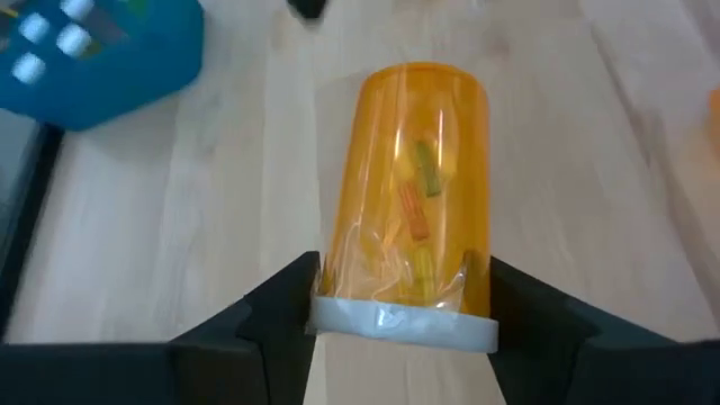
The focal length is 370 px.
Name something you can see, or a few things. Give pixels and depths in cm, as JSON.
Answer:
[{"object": "bottle", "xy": [414, 214], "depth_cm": 8.0}]

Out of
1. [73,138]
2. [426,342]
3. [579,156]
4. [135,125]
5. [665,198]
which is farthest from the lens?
[73,138]

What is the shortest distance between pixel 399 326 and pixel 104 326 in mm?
300

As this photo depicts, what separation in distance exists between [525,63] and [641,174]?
95 millimetres

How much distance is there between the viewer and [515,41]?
0.778ft

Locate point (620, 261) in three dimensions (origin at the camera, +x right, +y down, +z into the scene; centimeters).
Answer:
(12.5, 2.7, 17.5)

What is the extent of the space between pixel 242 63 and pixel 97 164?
6.89 inches

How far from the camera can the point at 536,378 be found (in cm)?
7.1

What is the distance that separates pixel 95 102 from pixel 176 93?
0.247 feet

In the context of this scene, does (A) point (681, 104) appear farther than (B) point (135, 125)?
No

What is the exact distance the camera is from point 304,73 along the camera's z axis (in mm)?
294

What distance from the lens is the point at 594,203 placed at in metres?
0.188

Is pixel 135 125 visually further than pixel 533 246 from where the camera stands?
Yes

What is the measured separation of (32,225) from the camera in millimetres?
345

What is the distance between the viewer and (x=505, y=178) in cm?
20.9

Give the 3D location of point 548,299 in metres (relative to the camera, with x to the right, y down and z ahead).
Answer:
(0.037, 0.019, 0.073)

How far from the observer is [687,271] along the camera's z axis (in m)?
0.165

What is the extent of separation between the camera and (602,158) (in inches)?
7.65
